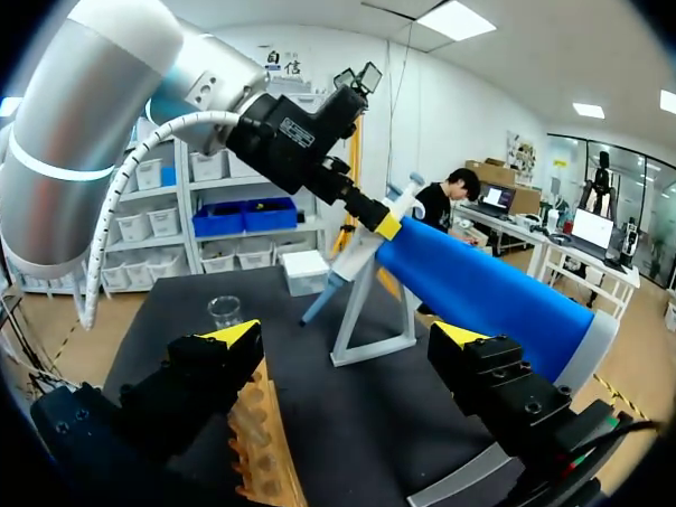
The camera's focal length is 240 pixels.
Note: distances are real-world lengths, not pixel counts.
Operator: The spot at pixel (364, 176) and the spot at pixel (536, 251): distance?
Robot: Looks like 1.84 m.
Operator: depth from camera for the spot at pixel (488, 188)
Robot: 1.78 m or so.
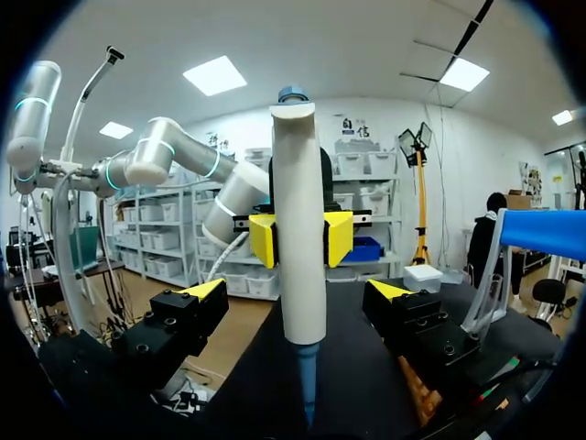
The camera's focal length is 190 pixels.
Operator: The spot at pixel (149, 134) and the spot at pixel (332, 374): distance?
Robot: Looks like 0.67 m.
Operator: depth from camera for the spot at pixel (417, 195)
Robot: 2.13 m or so.
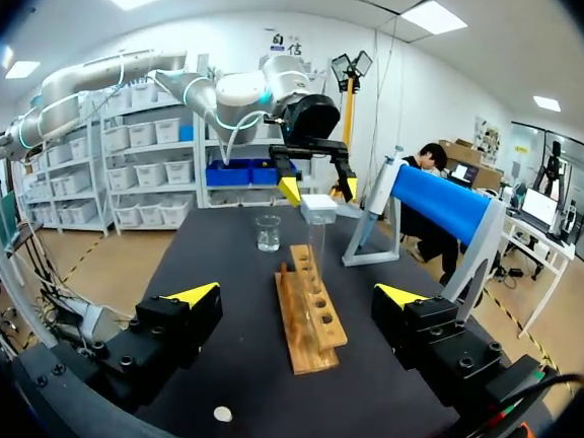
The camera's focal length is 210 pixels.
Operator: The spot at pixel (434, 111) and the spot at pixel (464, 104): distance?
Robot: Looks like 0.93 m.
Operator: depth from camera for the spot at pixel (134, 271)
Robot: 1.44 m or so.
